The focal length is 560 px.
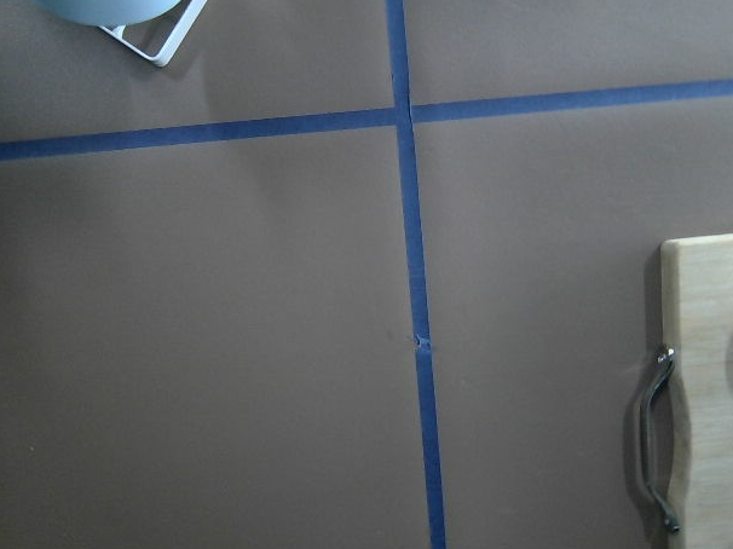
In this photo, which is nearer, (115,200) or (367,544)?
(115,200)

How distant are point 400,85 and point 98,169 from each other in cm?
17.7

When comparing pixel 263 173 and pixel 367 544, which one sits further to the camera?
pixel 367 544

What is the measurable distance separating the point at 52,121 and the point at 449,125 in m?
0.223

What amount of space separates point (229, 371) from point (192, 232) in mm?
84

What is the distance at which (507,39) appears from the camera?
1.053 feet

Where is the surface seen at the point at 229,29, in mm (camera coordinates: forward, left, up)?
(313, 76, 136)

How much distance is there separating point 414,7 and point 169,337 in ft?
0.769

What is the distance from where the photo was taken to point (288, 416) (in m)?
0.335

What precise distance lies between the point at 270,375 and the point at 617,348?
8.24 inches

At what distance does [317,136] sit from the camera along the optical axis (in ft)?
1.052

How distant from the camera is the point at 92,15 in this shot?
0.217 m

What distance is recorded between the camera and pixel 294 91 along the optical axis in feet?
1.042

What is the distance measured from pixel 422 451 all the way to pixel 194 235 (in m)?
0.187

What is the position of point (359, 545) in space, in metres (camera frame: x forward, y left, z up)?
(0.344, 0.004, -0.167)

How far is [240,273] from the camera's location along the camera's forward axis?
0.325 meters

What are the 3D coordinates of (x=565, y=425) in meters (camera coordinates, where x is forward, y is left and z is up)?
(0.344, -0.122, -0.092)

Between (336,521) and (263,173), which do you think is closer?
(263,173)

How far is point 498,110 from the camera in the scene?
0.325 meters

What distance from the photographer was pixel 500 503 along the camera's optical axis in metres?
0.346

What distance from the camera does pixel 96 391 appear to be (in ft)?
1.073
